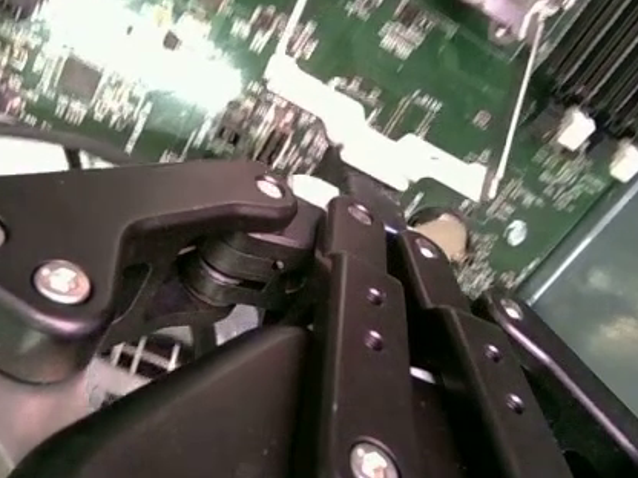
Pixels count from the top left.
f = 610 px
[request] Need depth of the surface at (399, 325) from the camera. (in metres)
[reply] 0.091 m
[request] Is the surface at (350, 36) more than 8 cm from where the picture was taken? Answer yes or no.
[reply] yes
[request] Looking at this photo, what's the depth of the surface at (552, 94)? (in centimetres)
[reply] 16.9 cm
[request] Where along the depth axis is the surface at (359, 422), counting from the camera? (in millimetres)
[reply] 68 mm
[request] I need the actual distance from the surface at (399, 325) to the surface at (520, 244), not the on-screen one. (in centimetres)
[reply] 13.4 cm
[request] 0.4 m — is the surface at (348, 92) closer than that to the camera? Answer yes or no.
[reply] yes
